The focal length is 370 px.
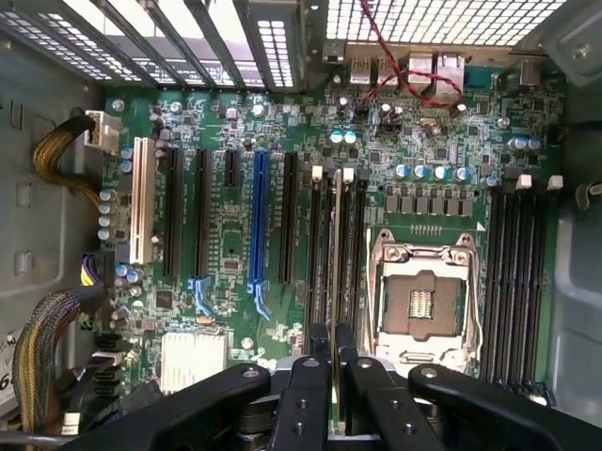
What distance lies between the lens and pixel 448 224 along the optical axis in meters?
0.255

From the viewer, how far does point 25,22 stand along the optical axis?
0.173m

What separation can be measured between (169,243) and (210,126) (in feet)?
0.284

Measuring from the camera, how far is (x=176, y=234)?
0.848 ft

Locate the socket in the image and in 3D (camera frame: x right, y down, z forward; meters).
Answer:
(423, 301), at (0.085, 0.050, 0.256)

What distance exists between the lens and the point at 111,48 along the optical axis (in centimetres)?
20.0

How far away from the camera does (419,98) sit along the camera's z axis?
0.828 feet

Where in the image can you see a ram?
(337, 244)

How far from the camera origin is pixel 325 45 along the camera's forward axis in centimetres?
22.5

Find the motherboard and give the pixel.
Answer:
[225,215]

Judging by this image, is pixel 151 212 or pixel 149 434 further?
pixel 151 212

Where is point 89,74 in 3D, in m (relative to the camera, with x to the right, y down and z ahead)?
(-0.137, -0.101, 0.238)

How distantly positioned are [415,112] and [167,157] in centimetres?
17.3

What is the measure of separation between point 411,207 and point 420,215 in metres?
0.011

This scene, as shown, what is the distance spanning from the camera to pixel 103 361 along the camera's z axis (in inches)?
9.92

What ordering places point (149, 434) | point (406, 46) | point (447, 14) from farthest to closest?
point (406, 46)
point (447, 14)
point (149, 434)

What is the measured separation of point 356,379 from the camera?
0.104m

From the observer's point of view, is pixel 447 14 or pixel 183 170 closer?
pixel 447 14

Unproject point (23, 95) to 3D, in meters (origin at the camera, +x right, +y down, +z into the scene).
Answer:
(-0.150, -0.073, 0.199)

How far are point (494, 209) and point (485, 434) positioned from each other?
0.641ft
